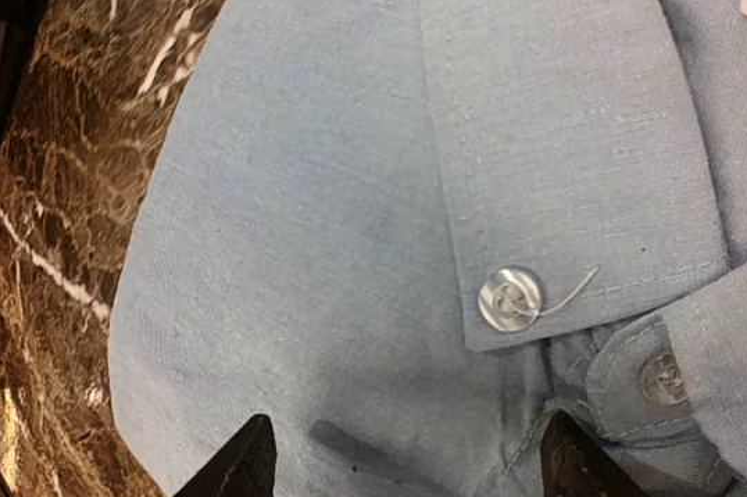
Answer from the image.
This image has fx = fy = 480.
Quick sanity check: is the cloth at (471, 71) closer than 4 centimeters to the end effector tips? -> Nope.
